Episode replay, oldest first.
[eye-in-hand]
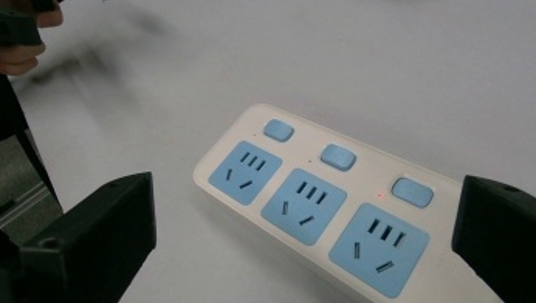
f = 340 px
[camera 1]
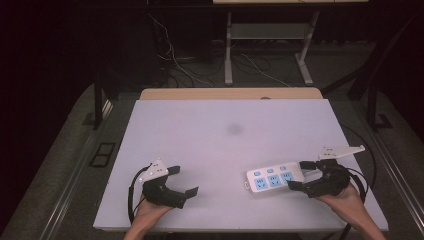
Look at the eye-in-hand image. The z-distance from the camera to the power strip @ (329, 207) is seven inches.
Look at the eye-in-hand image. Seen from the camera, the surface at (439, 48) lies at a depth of ten inches.
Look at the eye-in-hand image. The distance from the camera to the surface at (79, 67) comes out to fifteen inches.
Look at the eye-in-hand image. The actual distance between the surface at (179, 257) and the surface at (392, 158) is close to six inches.
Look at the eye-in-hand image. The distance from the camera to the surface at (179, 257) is eight inches.
